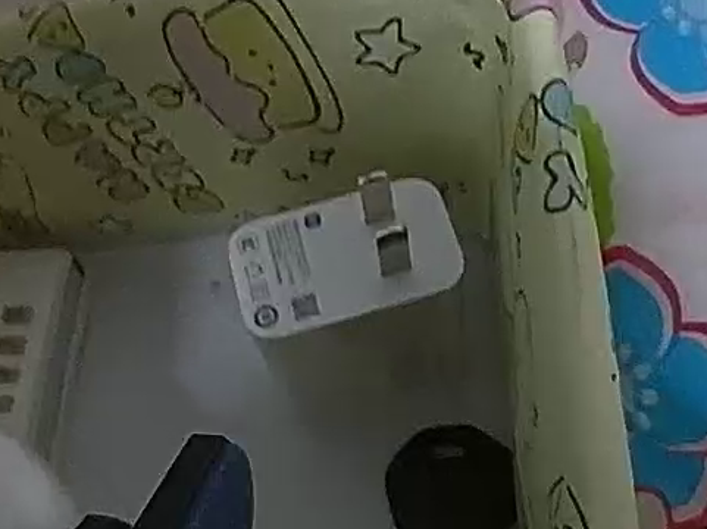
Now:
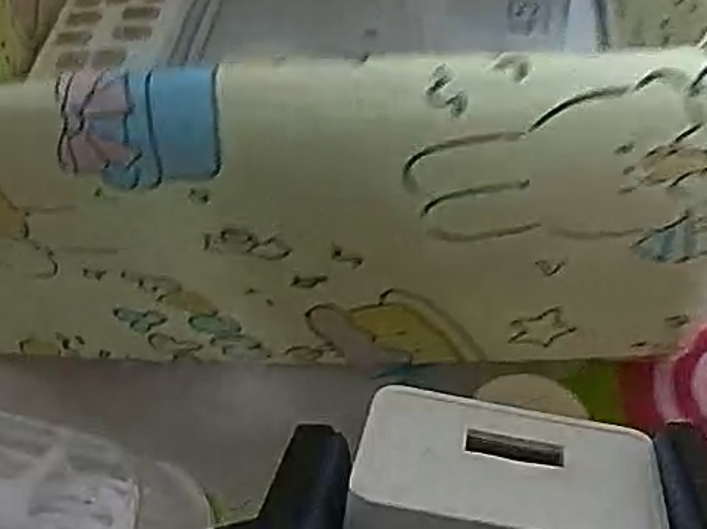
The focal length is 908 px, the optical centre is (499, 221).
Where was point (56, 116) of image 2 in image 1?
out of view
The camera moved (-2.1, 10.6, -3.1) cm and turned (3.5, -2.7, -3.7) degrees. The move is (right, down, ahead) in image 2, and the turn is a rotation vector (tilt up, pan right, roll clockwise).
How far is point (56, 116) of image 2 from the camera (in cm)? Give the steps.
Match in image 1: out of view, so can't triangulate
Depth ~ 13.0 cm
